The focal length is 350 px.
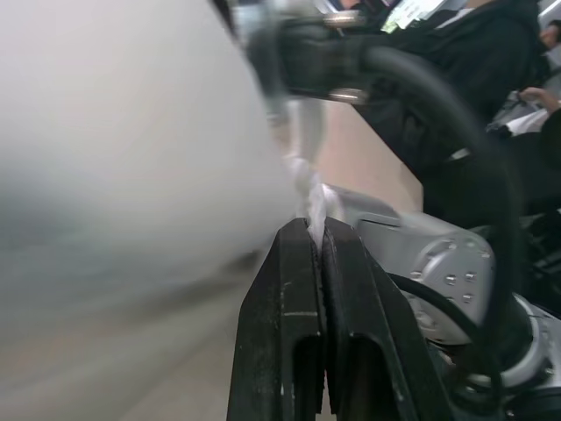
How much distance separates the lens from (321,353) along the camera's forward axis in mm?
60

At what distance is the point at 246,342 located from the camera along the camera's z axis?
5.9cm

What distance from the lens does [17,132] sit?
8.7cm

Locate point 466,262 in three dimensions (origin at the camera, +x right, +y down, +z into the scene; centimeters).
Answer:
(9.3, 2.6, 17.2)

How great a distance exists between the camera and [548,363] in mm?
211

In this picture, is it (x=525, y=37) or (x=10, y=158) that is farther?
(x=525, y=37)

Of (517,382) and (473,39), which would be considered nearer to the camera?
(517,382)

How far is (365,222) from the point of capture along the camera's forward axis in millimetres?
166

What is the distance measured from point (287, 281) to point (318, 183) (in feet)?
0.132

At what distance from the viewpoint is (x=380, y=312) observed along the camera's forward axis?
6.1 cm

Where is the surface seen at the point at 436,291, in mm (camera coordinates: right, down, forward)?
(79, 41, 176)

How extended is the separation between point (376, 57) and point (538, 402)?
0.756 feet

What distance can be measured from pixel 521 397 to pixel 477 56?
90.7 cm

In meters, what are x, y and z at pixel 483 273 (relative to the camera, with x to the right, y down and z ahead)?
(0.101, 0.031, 0.172)

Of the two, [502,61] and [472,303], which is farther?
[502,61]

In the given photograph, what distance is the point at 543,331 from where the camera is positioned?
0.709 feet

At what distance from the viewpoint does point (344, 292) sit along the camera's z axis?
6.4 cm

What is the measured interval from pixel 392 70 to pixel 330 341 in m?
0.064

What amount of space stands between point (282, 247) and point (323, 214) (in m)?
0.017

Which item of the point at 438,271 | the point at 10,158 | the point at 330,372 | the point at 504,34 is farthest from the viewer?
the point at 504,34

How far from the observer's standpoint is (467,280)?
0.173 metres

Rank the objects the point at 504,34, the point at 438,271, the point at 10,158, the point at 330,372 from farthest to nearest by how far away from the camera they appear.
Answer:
the point at 504,34, the point at 438,271, the point at 10,158, the point at 330,372

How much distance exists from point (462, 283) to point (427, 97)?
0.122 meters
